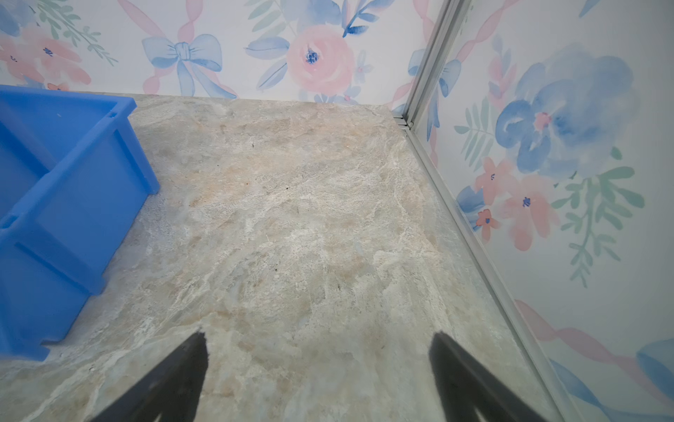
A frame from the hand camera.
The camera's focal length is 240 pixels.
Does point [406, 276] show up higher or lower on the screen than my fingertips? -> higher
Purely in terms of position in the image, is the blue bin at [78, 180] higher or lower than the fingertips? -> higher
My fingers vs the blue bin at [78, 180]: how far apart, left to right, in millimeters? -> 223 mm to the left
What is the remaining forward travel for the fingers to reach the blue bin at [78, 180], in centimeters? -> approximately 14.8 cm
